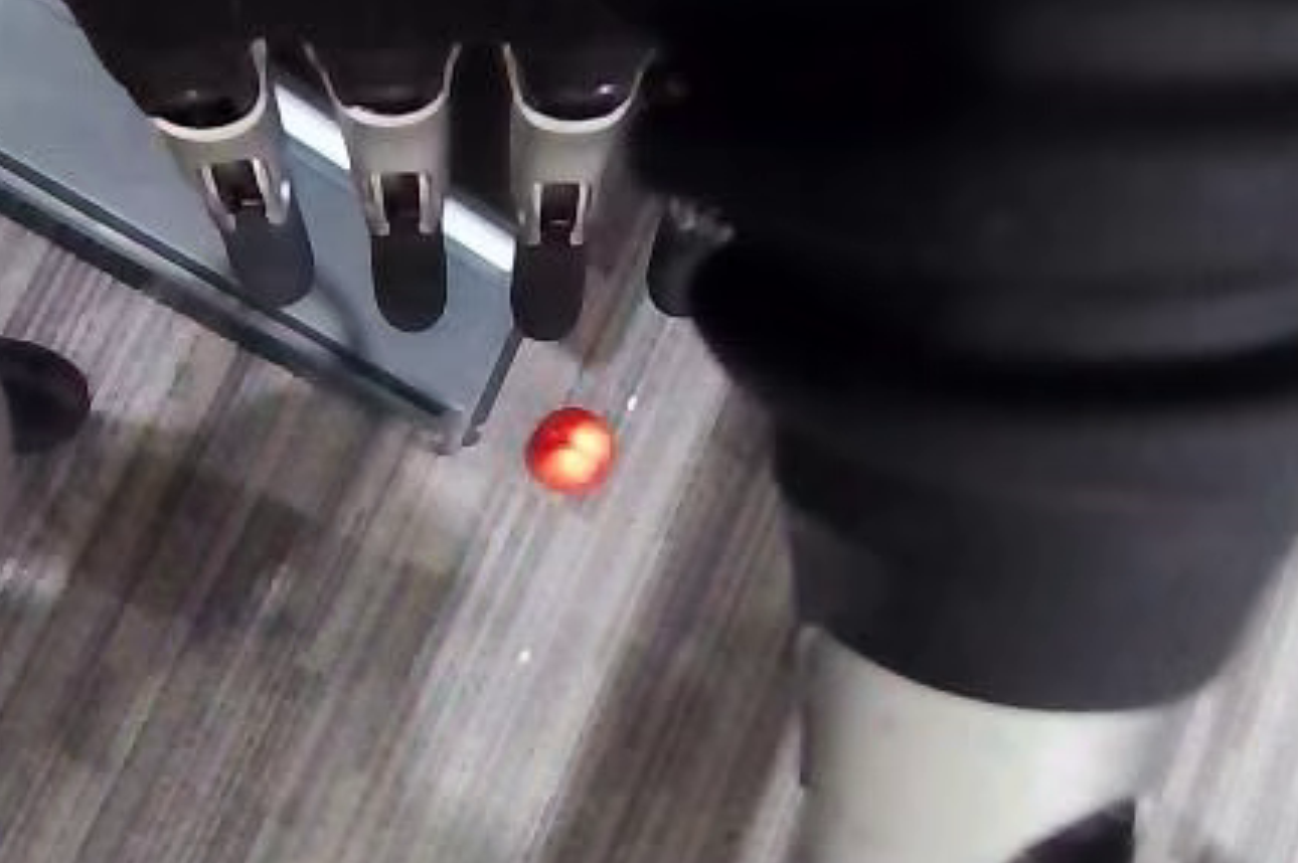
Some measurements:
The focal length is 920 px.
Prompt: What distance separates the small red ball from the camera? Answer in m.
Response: 0.611

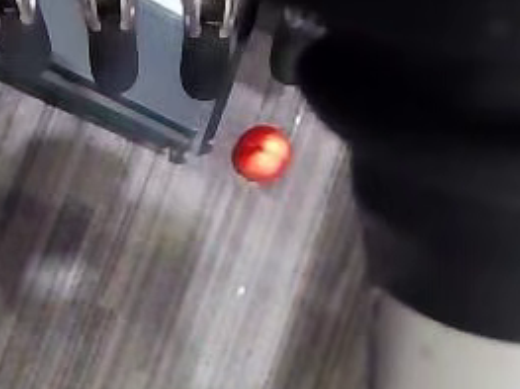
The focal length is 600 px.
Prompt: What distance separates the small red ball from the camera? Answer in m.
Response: 0.611

